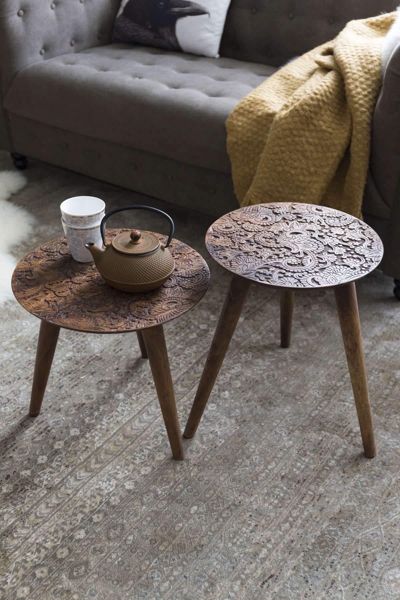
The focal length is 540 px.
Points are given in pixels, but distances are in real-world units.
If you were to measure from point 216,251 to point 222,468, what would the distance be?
1.41 ft

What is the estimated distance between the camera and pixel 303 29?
1964mm

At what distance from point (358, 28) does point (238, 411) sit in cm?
125

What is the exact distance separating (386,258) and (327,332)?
0.27 m

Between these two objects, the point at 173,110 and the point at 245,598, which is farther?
the point at 173,110

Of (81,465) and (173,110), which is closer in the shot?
(81,465)

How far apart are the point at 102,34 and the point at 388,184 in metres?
1.49

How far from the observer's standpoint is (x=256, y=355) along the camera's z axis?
4.42 ft

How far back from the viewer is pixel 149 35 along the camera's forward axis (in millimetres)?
2154

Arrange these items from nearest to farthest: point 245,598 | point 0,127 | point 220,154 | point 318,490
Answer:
point 245,598, point 318,490, point 220,154, point 0,127

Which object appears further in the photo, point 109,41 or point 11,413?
point 109,41

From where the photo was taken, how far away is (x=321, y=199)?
151 cm

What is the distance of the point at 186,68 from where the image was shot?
1.96 m

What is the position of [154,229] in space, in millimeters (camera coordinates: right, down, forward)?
(-157, -241, 1846)

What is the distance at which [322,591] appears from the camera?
861mm

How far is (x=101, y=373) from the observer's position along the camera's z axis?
1.28 meters

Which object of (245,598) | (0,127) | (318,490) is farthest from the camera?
(0,127)

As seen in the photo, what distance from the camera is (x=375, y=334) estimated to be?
55.5 inches

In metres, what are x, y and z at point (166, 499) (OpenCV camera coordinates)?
(-0.06, 0.37, 1.00)

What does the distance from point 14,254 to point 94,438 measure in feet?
2.64

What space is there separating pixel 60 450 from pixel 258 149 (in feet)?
3.13

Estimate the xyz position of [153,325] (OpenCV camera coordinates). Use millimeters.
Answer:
(-76, 42, 875)

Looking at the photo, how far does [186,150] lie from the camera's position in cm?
166
